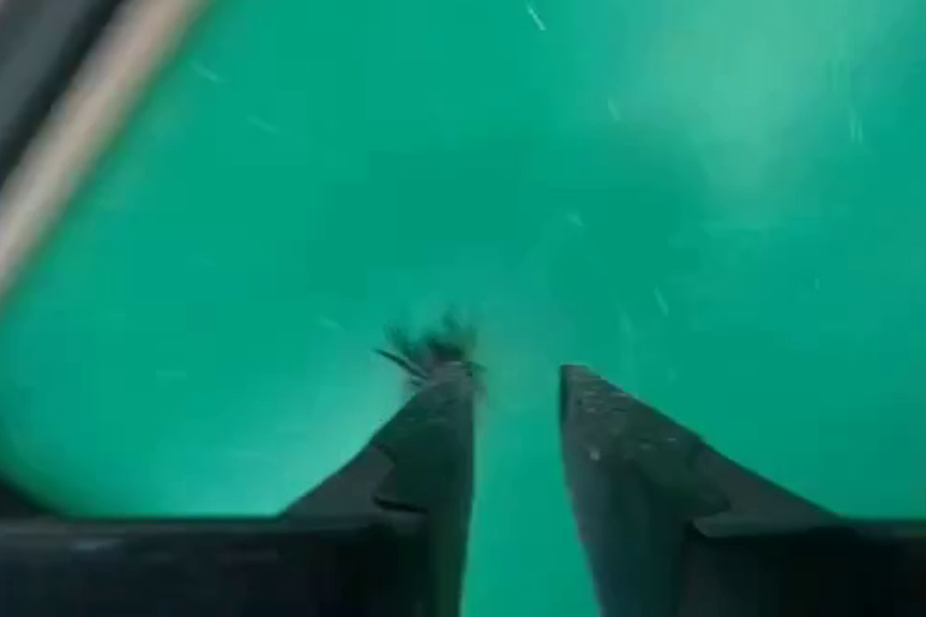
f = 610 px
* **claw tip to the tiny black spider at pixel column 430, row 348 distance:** 2.6 in
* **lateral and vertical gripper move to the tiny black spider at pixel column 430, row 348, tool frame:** left 0.8 in and down 0.8 in
